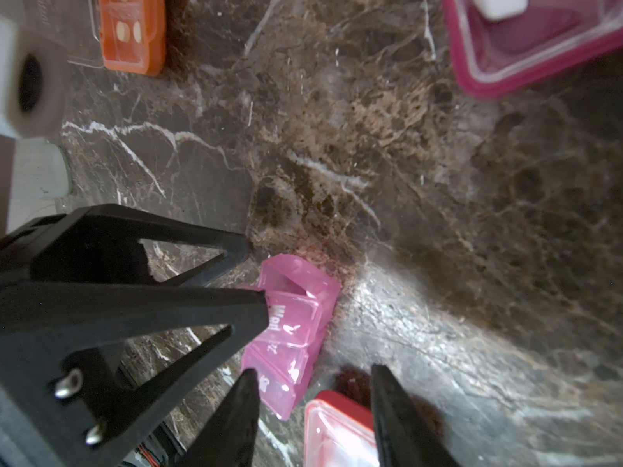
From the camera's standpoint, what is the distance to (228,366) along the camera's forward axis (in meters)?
0.218

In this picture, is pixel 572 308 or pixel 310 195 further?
pixel 310 195

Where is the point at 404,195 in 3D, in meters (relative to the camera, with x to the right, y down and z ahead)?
(0.039, -0.015, 0.108)

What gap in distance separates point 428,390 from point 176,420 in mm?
317

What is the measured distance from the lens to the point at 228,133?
0.159m

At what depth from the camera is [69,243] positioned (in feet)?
0.380

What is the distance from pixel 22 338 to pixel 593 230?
16.6 cm

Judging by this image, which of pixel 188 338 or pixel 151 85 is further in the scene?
pixel 188 338

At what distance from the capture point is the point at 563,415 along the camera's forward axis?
93 millimetres

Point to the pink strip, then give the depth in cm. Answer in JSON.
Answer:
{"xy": [291, 327], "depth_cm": 13.0}

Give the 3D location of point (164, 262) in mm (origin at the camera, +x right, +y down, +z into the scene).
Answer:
(-135, 25, 242)

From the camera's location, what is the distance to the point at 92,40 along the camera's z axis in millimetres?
232

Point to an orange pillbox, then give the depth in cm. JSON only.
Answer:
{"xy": [131, 37], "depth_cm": 18.2}

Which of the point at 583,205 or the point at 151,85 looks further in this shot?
the point at 151,85

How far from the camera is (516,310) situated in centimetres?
9.4

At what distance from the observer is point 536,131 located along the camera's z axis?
3.20 inches

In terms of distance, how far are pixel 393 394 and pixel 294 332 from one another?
0.202 feet

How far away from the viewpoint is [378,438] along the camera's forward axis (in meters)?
0.087

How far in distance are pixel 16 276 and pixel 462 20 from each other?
15.6 centimetres
